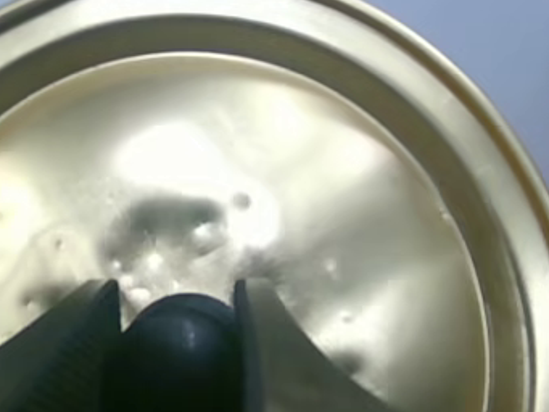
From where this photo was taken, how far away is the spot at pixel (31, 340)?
Estimated at 0.098 m.
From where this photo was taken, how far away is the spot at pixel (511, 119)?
Estimated at 0.415 m.
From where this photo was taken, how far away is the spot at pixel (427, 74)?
Estimated at 0.144 m.
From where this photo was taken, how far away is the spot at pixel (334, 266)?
Estimated at 0.149 m.
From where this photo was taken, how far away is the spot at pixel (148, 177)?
Estimated at 0.146 m.
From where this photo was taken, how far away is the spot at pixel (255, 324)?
Estimated at 0.105 m.
